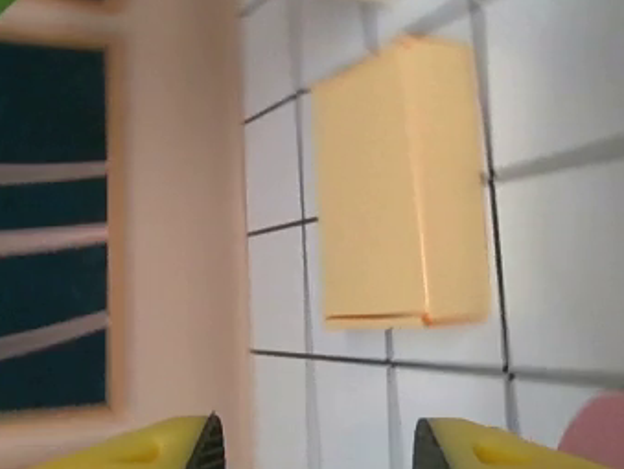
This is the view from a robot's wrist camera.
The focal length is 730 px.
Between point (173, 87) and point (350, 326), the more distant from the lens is point (173, 87).
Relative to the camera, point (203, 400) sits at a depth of twenty-five inches.
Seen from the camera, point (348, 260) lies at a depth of seventeen inches.
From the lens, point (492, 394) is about fifteen inches away.
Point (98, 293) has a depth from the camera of twenty-four inches.
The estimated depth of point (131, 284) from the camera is twenty-five inches.
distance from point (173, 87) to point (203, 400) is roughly eleven inches
